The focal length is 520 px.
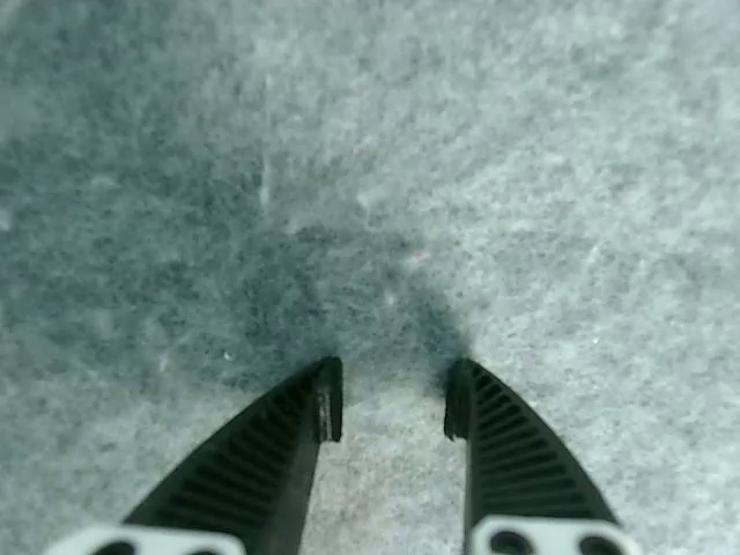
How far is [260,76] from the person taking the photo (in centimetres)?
10.7

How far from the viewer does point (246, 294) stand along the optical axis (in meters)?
0.12

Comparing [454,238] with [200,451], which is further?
[454,238]

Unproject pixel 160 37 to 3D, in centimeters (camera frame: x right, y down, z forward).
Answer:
(-4.4, -4.9, 10.5)

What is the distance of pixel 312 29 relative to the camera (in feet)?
0.34

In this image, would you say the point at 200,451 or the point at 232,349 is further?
the point at 232,349

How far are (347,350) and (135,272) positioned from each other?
50 mm

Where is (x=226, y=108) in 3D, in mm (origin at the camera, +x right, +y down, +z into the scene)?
(-32, -35, 108)

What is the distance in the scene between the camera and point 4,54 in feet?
0.35

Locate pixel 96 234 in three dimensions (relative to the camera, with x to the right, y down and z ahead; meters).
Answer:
(-0.062, -0.010, 0.114)

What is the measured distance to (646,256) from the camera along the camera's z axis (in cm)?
11.4

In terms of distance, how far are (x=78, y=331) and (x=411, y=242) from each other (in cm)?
7.8

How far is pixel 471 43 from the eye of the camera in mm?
105

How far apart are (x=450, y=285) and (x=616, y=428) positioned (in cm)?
5.3

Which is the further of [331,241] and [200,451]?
[331,241]

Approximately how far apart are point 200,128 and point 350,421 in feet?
0.24

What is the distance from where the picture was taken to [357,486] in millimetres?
127

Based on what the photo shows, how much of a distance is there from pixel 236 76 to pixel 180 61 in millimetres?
11

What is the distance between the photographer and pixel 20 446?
123mm

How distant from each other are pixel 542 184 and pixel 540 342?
36mm

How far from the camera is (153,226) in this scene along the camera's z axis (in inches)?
4.46
